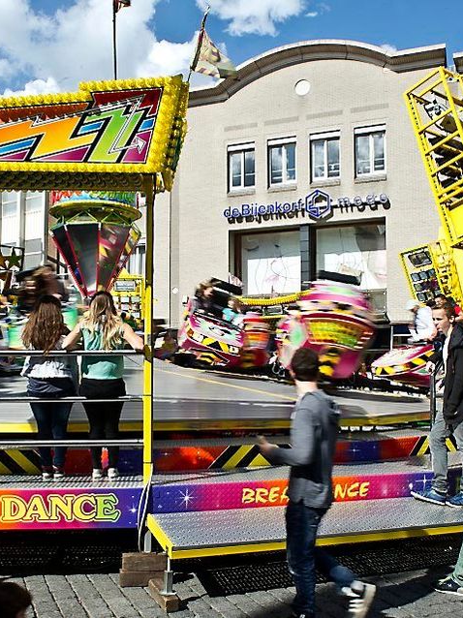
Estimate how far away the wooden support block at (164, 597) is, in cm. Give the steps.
Endpoints: (150, 579), (177, 611)
Physical span: about 28.0 cm
Span in pixels = sqrt((177 - 150)^2 + (611 - 579)^2) = 42 px
Focal length: about 690 px
Distance from the camera = focal length * physical span / span in pixels = 690 * 28.0 / 42 = 460.0 cm
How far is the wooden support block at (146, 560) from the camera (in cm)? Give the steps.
Endpoints: (121, 561), (166, 561)
Physical span: about 33.0 cm
Span in pixels = 166 - 121 = 45 px
Distance from the camera = focal length * physical span / span in pixels = 690 * 33.0 / 45 = 506.0 cm
